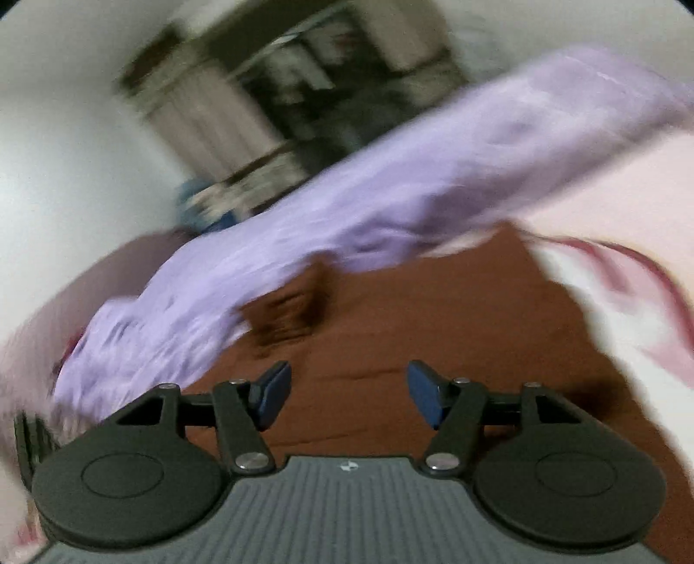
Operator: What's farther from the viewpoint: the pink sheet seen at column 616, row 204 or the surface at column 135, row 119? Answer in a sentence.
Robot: Of the pink sheet seen at column 616, row 204 and the surface at column 135, row 119, the one farther from the camera is the surface at column 135, row 119.
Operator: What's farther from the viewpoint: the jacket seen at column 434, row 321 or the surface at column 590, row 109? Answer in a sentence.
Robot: Of the jacket seen at column 434, row 321 and the surface at column 590, row 109, the one farther from the camera is the surface at column 590, row 109.
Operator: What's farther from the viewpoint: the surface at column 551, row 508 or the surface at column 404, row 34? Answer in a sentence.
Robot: Of the surface at column 551, row 508 and the surface at column 404, row 34, the one farther from the camera is the surface at column 404, row 34.
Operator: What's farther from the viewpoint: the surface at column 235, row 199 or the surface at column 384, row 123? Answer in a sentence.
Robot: Of the surface at column 235, row 199 and the surface at column 384, row 123, the one farther from the camera is the surface at column 384, row 123.
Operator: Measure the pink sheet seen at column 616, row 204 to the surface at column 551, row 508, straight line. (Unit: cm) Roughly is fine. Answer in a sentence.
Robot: The distance separating the pink sheet seen at column 616, row 204 and the surface at column 551, row 508 is roughly 39 cm.
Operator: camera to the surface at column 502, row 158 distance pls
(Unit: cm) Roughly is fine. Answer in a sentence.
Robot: From the lens, the surface at column 502, row 158 is about 39 cm away.
